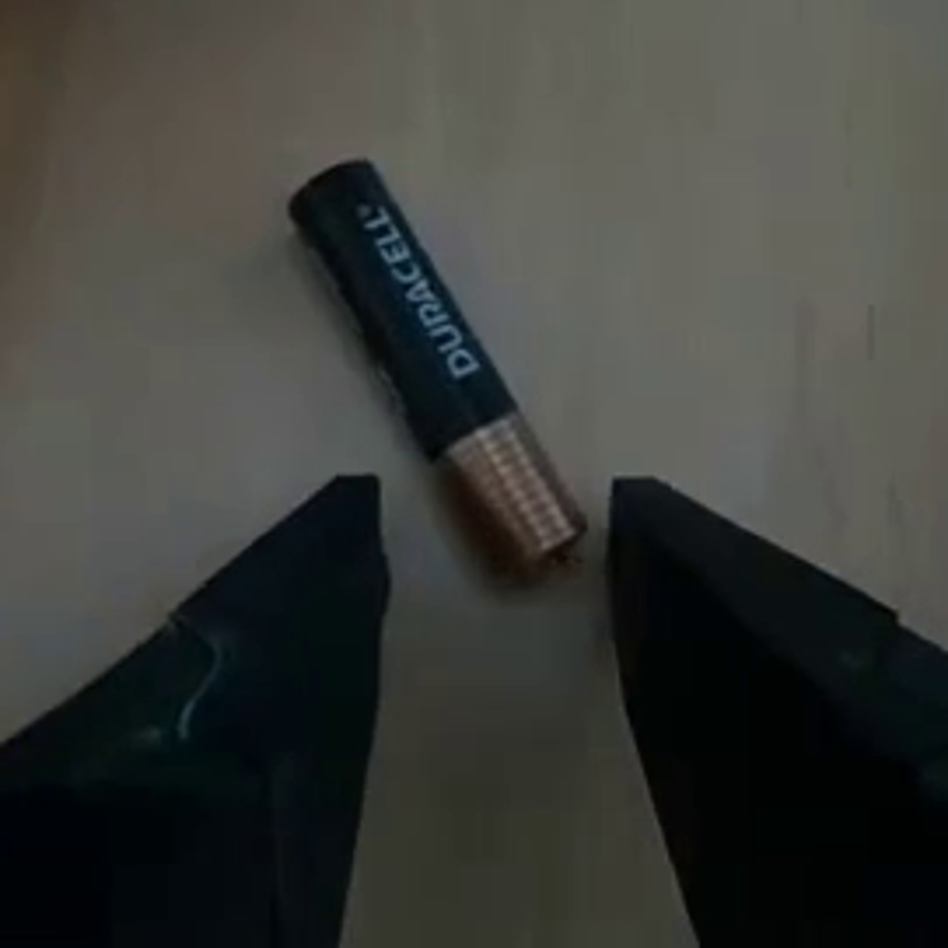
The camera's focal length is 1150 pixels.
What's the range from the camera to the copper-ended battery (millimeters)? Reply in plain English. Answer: 108 mm, roughly.
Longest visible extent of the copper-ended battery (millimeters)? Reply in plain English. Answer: It's about 43 mm long.
